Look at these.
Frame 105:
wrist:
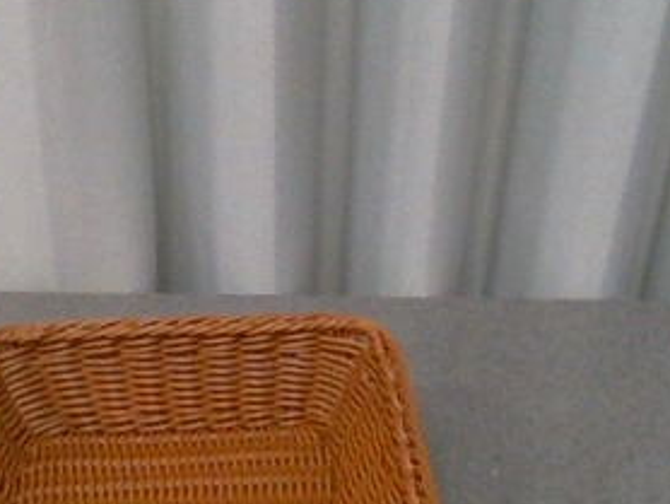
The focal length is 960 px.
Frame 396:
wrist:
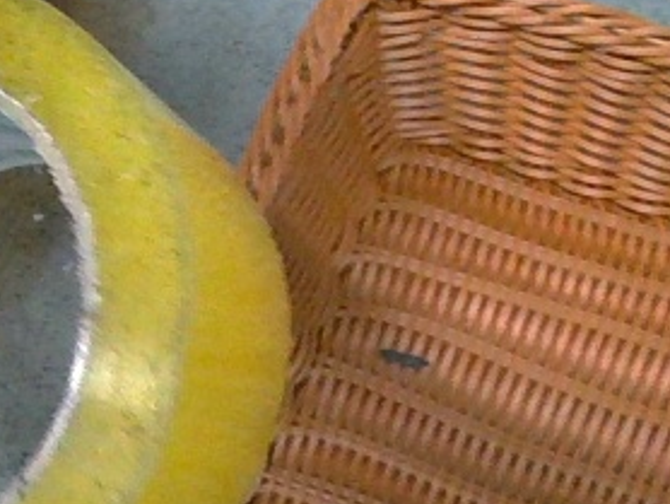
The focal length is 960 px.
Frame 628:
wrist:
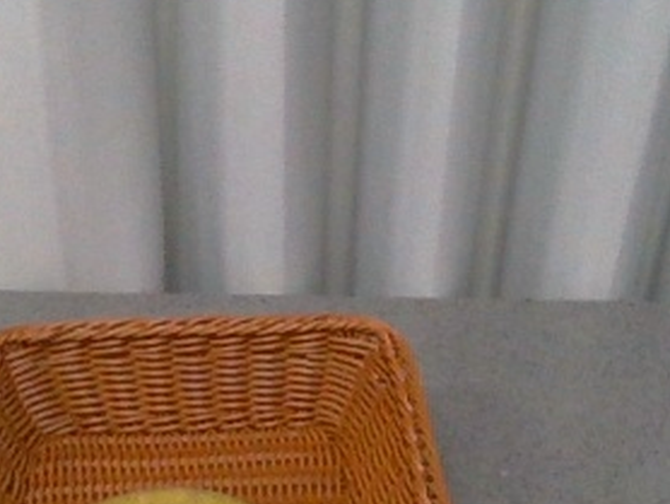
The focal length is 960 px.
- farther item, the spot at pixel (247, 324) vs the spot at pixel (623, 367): the spot at pixel (623, 367)
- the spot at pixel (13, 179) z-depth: 0.661 m
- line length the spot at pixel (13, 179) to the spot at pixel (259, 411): 0.257 m
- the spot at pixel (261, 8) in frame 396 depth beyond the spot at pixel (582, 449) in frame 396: 0.080 m
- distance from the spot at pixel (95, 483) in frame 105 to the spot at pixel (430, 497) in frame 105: 0.185 m
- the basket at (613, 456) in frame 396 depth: 0.306 m
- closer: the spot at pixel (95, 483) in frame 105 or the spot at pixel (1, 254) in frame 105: the spot at pixel (95, 483) in frame 105
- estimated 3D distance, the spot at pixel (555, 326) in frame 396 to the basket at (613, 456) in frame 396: 0.046 m
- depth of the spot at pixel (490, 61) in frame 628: 0.656 m
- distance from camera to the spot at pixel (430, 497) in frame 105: 0.420 m
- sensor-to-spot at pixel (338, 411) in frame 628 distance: 0.543 m
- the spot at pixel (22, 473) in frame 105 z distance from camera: 0.497 m
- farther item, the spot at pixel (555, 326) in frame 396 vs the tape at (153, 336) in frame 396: the spot at pixel (555, 326) in frame 396
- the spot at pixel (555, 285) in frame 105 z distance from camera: 0.726 m
